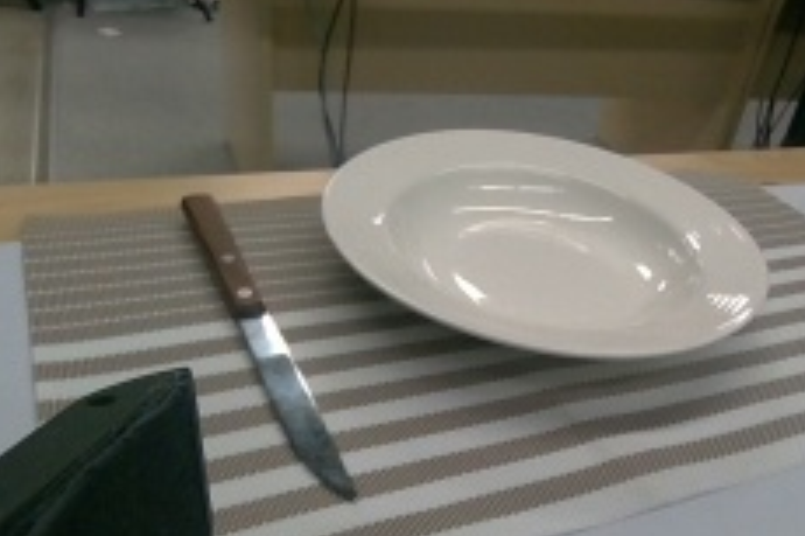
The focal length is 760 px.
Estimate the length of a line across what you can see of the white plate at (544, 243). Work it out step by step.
True span: about 20.7 cm
Edge pixels: (325, 189), (763, 299)
Apparent span = sqrt((763 - 325)^2 + (299 - 189)^2) = 452 px
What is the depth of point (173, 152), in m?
1.87
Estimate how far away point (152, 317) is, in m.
0.32
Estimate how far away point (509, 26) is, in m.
1.56
